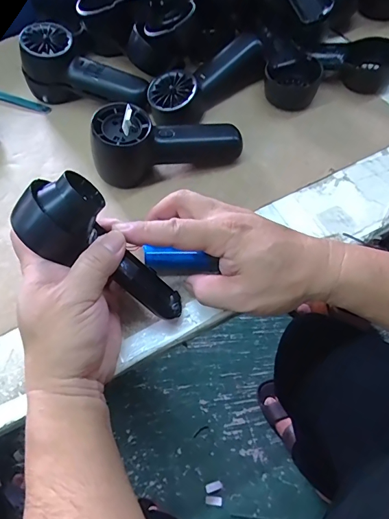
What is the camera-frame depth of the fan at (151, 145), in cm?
39.5
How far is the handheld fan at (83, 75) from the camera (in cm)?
45.6
